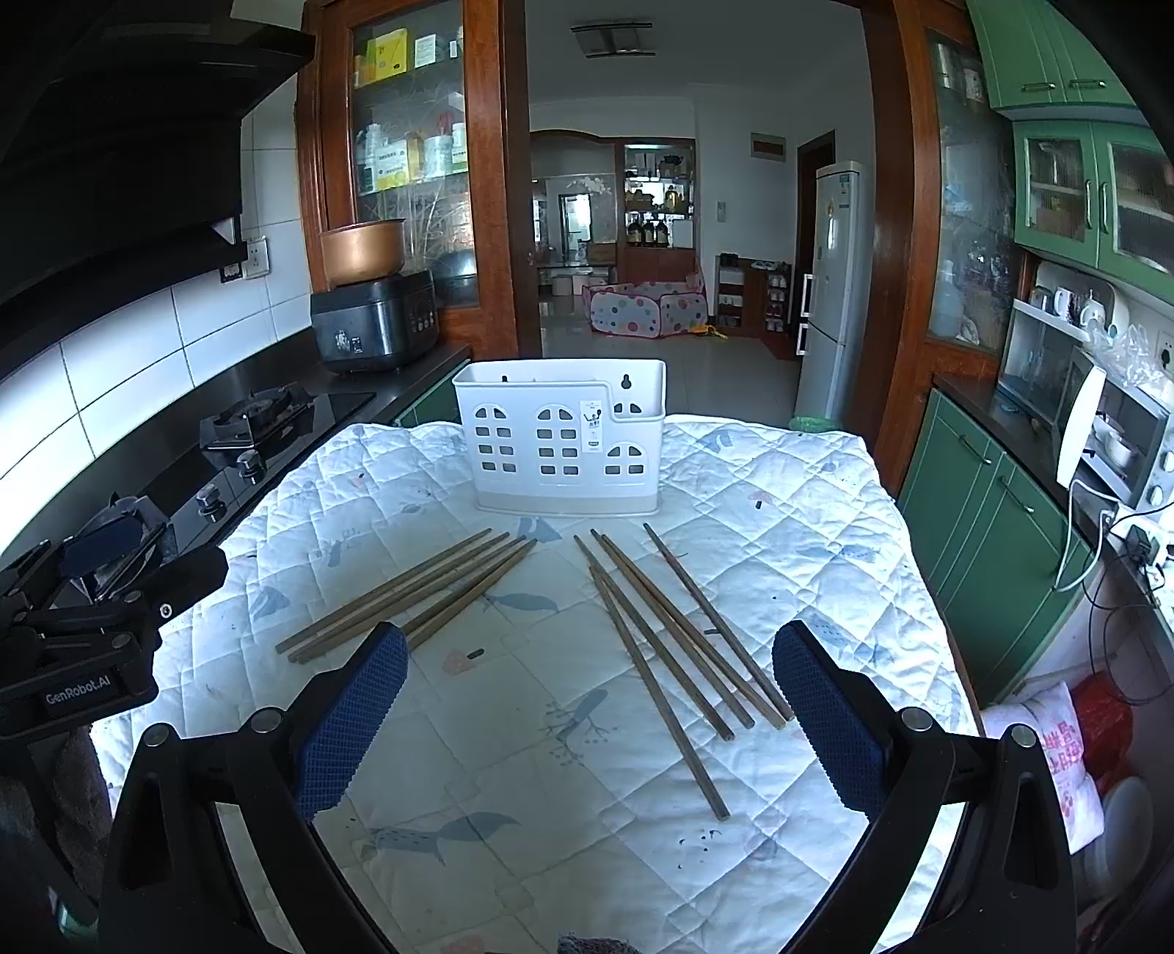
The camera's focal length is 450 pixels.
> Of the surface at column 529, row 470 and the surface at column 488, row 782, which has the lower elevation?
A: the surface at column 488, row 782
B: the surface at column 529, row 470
A
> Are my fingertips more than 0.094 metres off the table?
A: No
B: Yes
B
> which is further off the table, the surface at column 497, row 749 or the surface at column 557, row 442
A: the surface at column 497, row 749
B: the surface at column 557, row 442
B
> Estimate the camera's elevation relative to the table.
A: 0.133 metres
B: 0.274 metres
B
